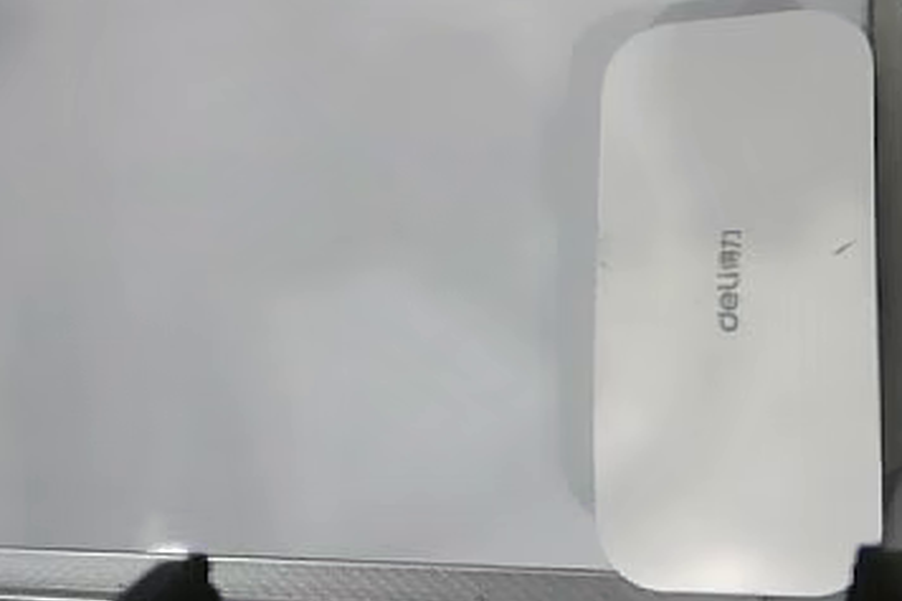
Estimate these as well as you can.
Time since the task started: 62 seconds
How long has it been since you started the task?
It has been 62 seconds since I started the task.

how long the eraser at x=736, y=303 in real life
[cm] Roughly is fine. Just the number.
13

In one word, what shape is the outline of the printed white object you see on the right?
Rectangular

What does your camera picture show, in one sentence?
It shows a white object with grey lettering on a plain, light grey surface, with dark gripper tips at the bottom.

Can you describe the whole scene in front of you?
I see a white, rounded object with "deli" printed on it, on the right side of a smooth, pale grey surface. A metallic-looking edge runs along the bottom of the view, and dark gripper tips show at the lower edge.

